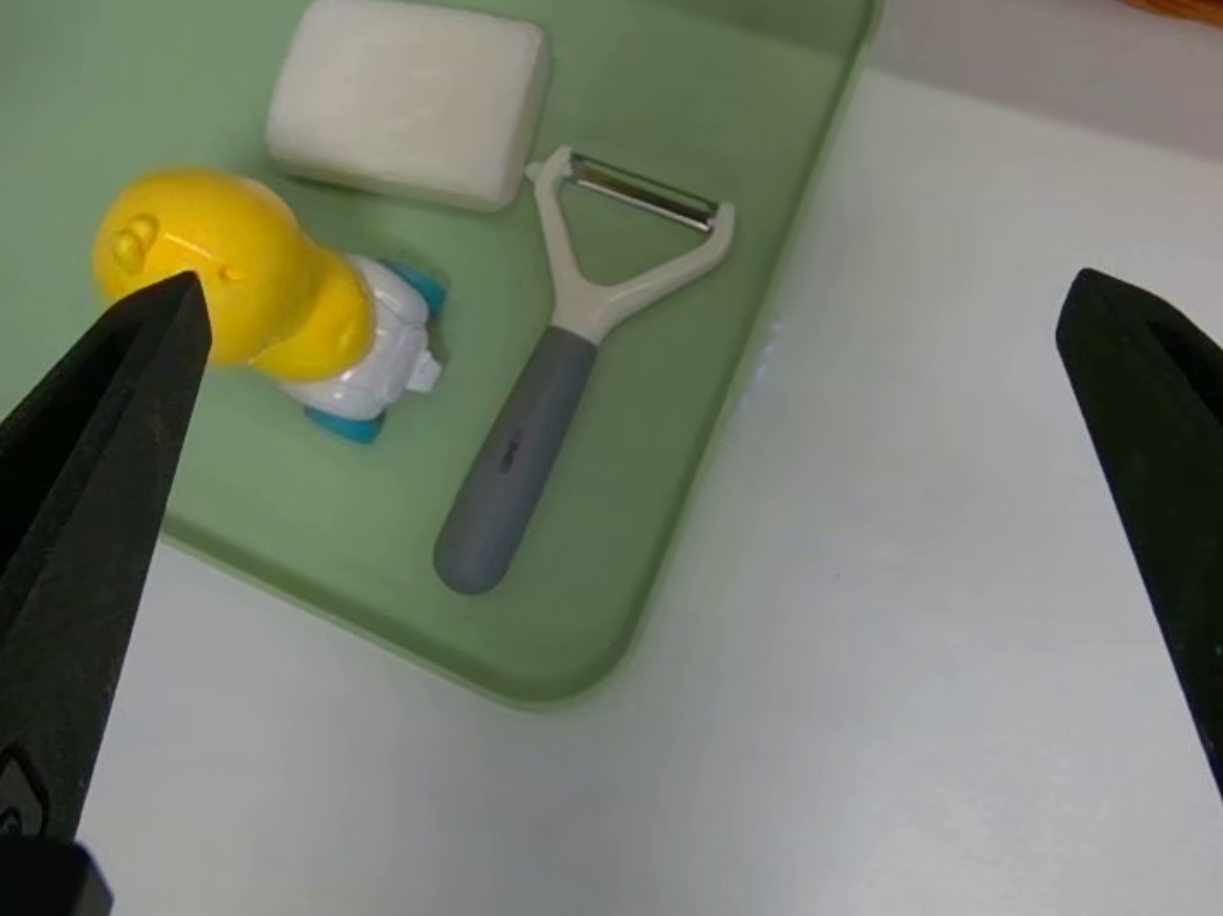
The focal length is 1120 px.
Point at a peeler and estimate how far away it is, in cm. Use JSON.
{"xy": [490, 514], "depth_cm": 33.4}
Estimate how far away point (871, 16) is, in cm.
35.2
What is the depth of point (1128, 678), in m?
0.31
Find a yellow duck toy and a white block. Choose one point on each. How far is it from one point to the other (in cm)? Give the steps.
Yellow duck toy: pixel (321, 316), depth: about 31.7 cm
White block: pixel (413, 78), depth: about 35.9 cm
Gap across the image: about 8.1 cm
Depth gap = 35.9 - 31.7 = 4.2 cm
Distance = sqrt(gap across the image^2 + depth gap^2) = sqrt(8.1^2 + 4.2^2) = 9.1 cm
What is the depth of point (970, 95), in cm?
34.7
